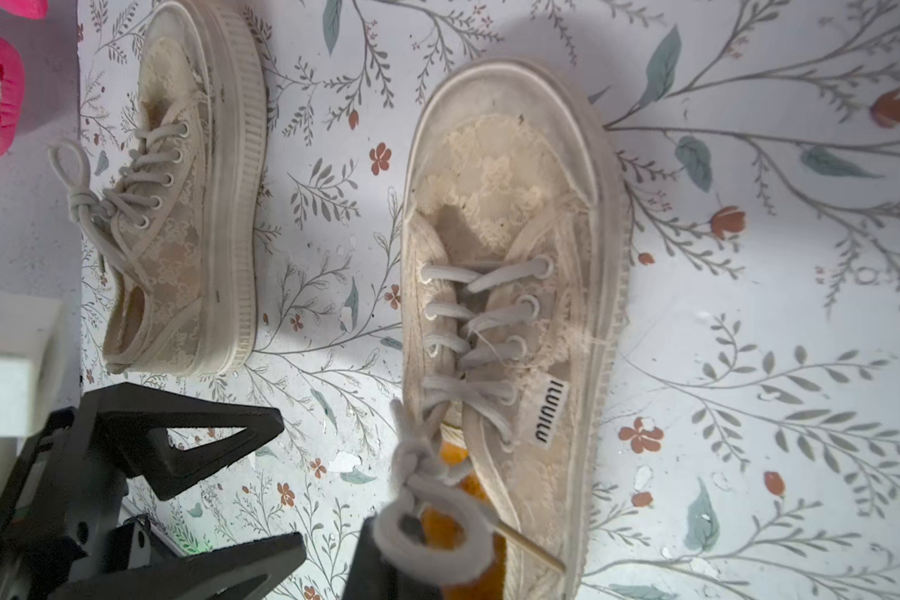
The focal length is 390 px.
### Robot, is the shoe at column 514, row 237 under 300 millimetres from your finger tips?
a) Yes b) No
a

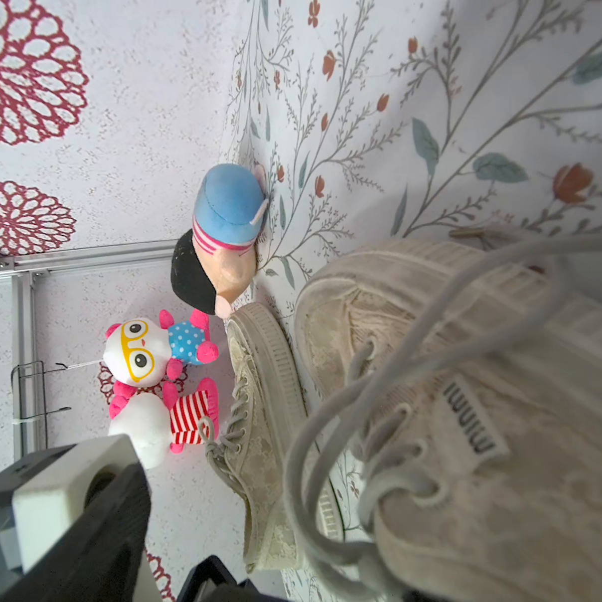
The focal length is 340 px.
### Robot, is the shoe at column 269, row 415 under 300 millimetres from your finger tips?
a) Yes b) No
a

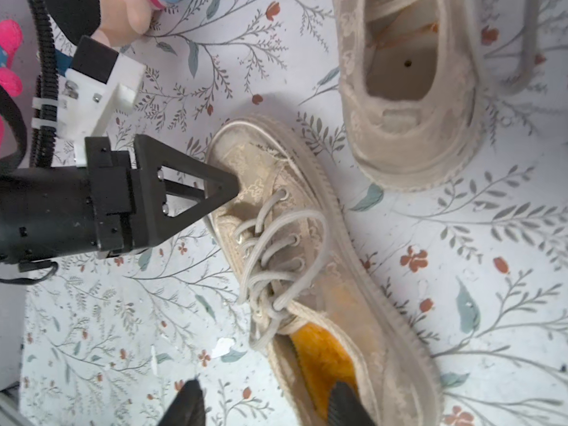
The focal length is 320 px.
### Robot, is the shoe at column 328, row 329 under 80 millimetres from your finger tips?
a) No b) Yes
a

